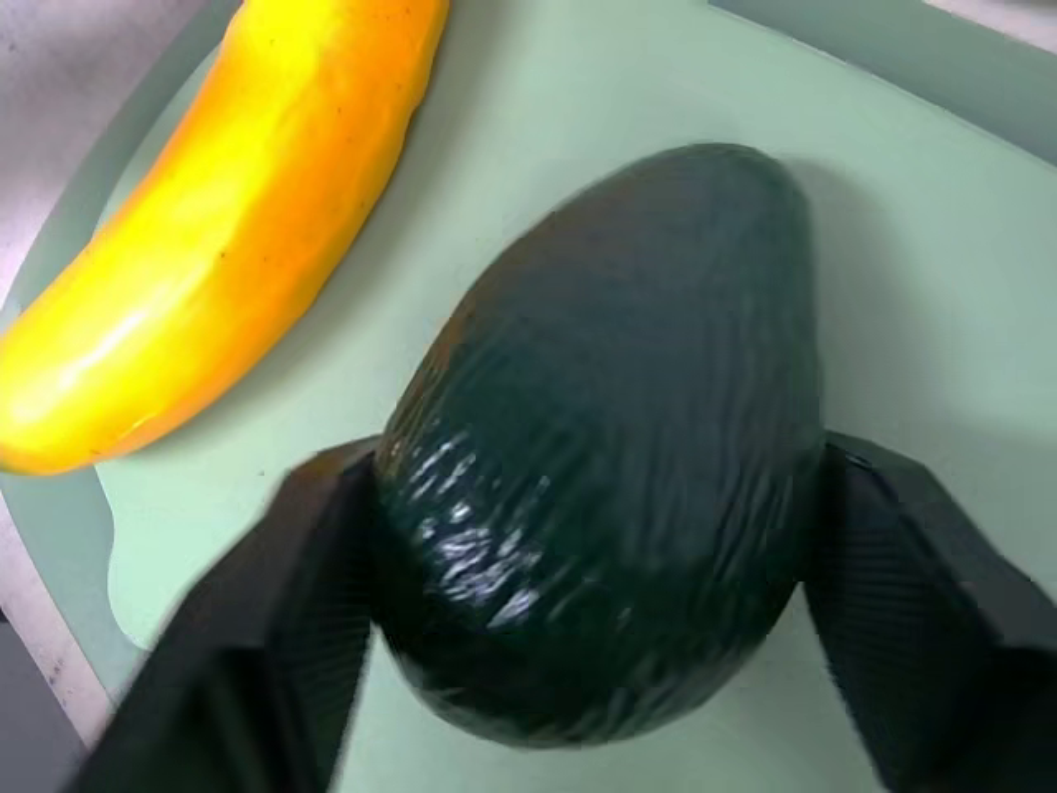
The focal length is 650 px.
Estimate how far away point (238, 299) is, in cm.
12.4
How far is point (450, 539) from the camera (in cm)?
6.8
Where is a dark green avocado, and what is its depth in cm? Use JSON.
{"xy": [600, 453], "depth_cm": 6.6}
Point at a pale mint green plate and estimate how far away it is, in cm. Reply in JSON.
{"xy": [933, 263], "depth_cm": 10.2}
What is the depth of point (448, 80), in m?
0.14
